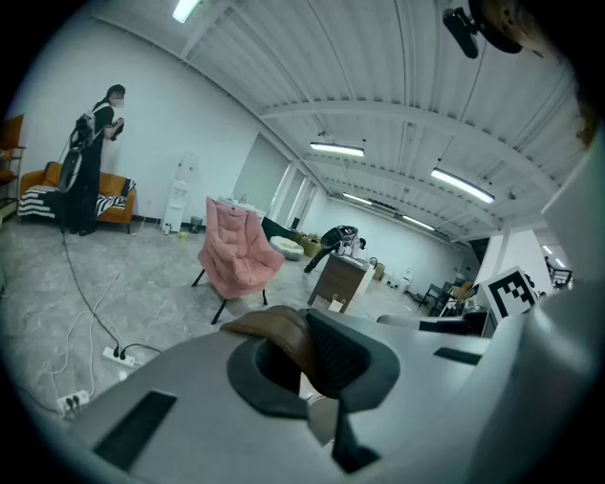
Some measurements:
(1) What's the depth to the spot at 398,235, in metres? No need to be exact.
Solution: Roughly 4.6 m.
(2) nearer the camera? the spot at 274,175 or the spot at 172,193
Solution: The spot at 172,193.
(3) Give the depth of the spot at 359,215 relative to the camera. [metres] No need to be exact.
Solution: Roughly 5.2 m.
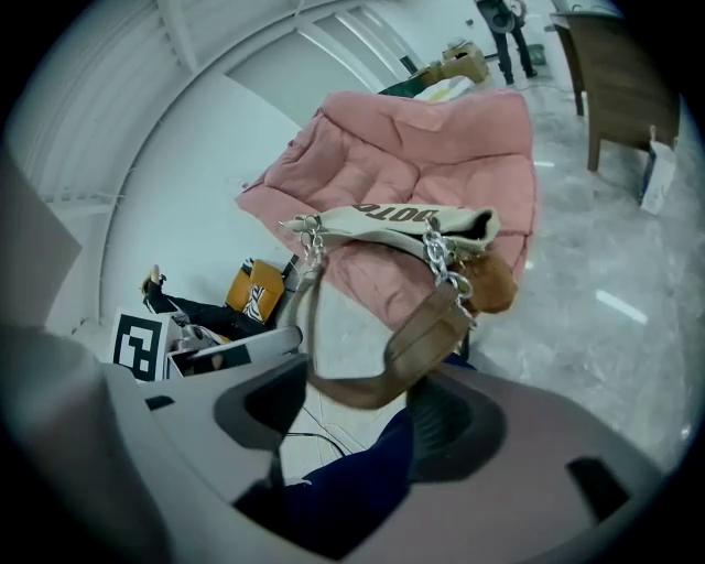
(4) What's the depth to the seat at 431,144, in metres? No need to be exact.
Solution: Roughly 0.4 m.
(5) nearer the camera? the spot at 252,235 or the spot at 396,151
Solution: The spot at 396,151.
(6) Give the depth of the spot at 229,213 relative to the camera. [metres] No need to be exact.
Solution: Roughly 1.7 m.
